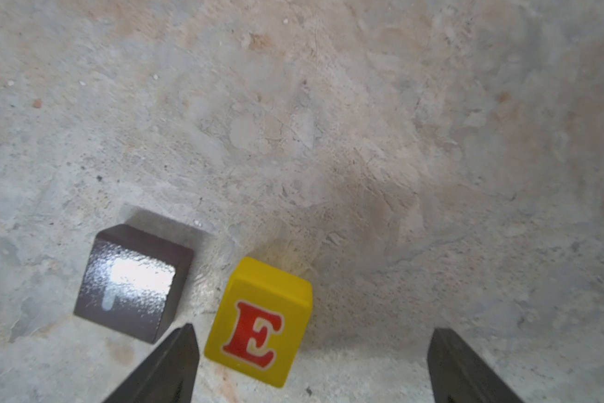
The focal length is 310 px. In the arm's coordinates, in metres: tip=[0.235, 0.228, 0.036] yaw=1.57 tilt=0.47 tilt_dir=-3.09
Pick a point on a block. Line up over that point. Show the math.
Block: pixel (262, 318)
Spot straight below the gripper: (316, 302)
Error right in the image ≈ -0.017 m
Error up in the image ≈ 0.002 m
Image right, in the arm's axes = (cos(yaw), sin(yaw)) = (cos(1.57), sin(1.57)) = (0.001, 1.000)
Image up, in the arm's axes = (-sin(yaw), cos(yaw)) = (-1.000, 0.001)
Move = error right · image right + error up · image up = -0.017 · (0.001, 1.000) + 0.002 · (-1.000, 0.001) = (-0.002, -0.017) m
Target = tip + move = (0.235, 0.228) + (-0.002, -0.017) = (0.233, 0.211) m
Length of the move = √((-0.002)² + (-0.017)²) = 0.017 m
Lined up before the move (within 0.02 m)? 0.017 < 0.02, so yes
